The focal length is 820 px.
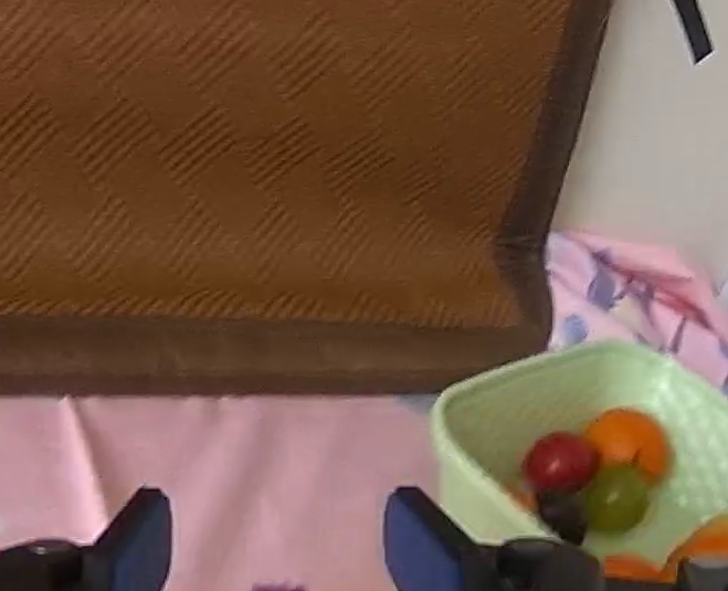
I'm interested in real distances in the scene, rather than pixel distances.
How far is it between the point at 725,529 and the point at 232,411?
19.5 centimetres

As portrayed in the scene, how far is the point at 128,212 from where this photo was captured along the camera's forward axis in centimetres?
37.2

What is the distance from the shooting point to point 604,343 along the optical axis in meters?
0.367

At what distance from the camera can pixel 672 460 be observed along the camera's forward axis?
1.190 feet

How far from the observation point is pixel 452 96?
1.310ft

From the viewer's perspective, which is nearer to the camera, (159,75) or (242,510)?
(242,510)

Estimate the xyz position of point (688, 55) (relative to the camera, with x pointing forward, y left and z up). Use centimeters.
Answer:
(49.0, -21.3, 15.5)

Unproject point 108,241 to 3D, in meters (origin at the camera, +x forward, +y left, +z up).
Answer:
(0.367, 0.117, 0.025)

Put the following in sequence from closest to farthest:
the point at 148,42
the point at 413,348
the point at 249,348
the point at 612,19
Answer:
the point at 148,42 → the point at 249,348 → the point at 413,348 → the point at 612,19

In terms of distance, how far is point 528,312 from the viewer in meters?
0.459

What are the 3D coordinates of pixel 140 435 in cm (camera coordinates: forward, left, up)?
(29.5, 8.2, -5.2)

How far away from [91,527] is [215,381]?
0.348 ft

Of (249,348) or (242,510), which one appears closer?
(242,510)

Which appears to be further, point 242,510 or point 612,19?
point 612,19

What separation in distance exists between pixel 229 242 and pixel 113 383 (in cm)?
10.6

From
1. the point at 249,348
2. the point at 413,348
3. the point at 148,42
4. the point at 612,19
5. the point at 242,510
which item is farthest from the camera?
the point at 612,19

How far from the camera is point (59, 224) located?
35.7 centimetres

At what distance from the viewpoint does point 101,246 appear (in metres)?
0.364

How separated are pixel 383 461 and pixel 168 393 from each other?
9.2 cm

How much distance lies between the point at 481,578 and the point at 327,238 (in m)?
0.322

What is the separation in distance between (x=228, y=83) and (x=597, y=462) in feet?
0.743

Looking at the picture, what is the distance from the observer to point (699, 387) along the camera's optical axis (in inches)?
14.22

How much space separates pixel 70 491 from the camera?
0.255 meters
